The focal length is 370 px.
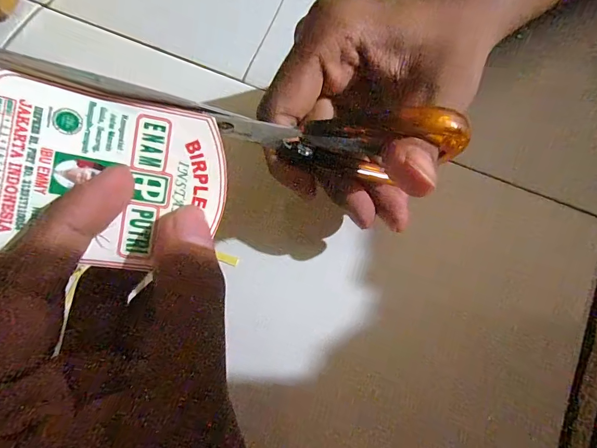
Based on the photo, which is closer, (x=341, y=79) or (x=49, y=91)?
(x=49, y=91)

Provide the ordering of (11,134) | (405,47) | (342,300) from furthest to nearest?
(342,300) > (405,47) > (11,134)

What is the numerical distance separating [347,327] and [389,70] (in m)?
0.121

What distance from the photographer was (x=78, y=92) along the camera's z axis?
0.385ft

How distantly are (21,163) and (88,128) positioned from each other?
0.070 feet

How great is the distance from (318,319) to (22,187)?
0.442 feet

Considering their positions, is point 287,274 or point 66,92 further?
point 287,274

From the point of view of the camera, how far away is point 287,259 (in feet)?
0.659

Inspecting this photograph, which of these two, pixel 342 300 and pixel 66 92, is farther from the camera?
pixel 342 300

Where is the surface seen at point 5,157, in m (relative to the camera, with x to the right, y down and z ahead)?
(-0.085, -0.019, 0.108)

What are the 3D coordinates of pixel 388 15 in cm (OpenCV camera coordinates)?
(3.7, -8.4, 14.9)

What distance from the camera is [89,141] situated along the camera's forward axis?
0.391ft

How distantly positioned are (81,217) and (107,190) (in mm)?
11

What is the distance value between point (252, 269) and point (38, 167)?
0.362ft

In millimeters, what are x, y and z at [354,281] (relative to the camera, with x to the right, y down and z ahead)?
(30, 30, 194)

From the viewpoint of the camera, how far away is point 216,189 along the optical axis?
13.1 centimetres

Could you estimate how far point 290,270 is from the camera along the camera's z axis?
7.82 inches

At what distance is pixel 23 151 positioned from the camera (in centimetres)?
11.1

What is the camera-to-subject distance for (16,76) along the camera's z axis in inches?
4.29

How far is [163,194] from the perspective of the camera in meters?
0.127

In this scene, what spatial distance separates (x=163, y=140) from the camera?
126 millimetres

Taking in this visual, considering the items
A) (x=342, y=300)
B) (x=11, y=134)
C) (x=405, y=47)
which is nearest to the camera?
(x=11, y=134)
